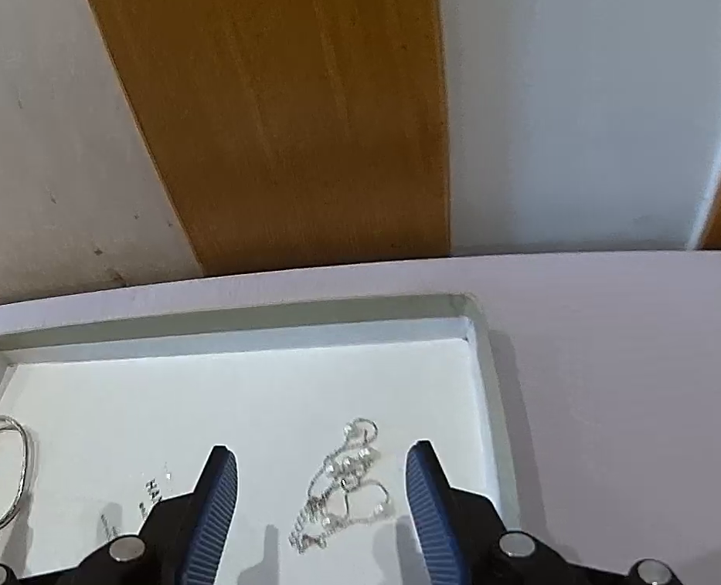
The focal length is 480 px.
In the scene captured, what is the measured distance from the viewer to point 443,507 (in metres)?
0.085

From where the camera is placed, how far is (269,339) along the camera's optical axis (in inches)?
9.34

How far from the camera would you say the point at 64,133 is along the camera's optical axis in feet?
0.801

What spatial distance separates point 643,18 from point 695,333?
174 mm

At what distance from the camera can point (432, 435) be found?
19.8 cm

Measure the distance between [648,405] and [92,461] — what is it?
27.7cm

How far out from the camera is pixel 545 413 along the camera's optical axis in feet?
0.656

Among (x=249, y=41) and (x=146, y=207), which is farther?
(x=146, y=207)

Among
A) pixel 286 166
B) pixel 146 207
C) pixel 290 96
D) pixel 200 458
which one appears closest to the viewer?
pixel 200 458

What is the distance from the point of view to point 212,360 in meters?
0.241

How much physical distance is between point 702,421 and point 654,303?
0.077 metres

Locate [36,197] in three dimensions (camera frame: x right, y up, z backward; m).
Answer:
(-0.227, 0.073, -0.277)

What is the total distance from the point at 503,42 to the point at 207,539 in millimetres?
244

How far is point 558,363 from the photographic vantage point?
0.217 metres

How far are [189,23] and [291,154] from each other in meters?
0.091

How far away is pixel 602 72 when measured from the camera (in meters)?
0.218

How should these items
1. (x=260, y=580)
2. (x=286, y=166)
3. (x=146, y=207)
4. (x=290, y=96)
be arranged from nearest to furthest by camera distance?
(x=260, y=580) → (x=290, y=96) → (x=286, y=166) → (x=146, y=207)

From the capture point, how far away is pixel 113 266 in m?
0.327

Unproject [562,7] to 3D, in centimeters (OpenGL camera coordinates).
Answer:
(10.4, 14.7, -19.5)

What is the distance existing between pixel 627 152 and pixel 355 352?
20.7 centimetres

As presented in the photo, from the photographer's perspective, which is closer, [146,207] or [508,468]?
[508,468]

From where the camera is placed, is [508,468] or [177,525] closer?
[177,525]

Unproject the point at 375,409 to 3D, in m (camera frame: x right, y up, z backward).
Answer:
(0.007, -0.052, -0.210)
